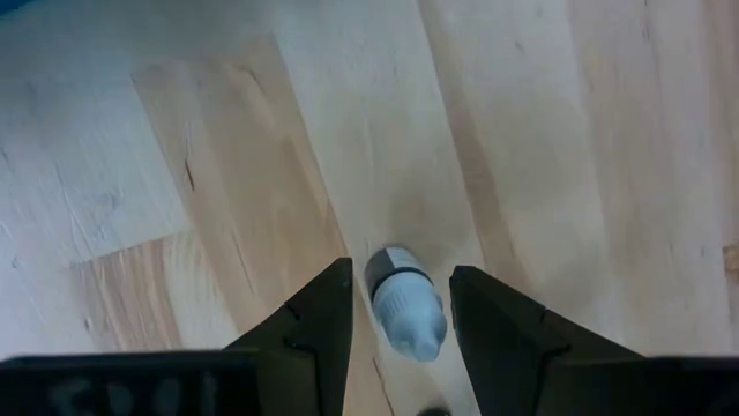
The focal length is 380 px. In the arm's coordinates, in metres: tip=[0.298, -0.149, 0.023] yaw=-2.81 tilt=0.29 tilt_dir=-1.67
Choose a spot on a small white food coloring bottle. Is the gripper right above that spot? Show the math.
Small white food coloring bottle: at (404, 303)
Spot straight below the gripper: (407, 277)
Gap right in the picture ≈ -0.005 m
Gap up in the picture ≈ 0.000 m
Picture right, in the arm's axes = (cos(yaw), sin(yaw)) = (cos(-2.81), sin(-2.81)) = (-0.946, -0.326)
Picture up, in the arm's axes = (-sin(yaw), cos(yaw)) = (0.326, -0.946)
Move = gap right × picture right + gap up × picture up = -0.005 × (-0.946, -0.326) + 0.000 × (0.326, -0.946) = (0.005, 0.002) m
New position = tip + move = (0.298, -0.149) + (0.005, 0.002) = (0.303, -0.147) m
Length of the move = √(0.005² + 0.002²) = 0.005 m
Lined up (within 0.02 m)? 0.005 < 0.02, so yes
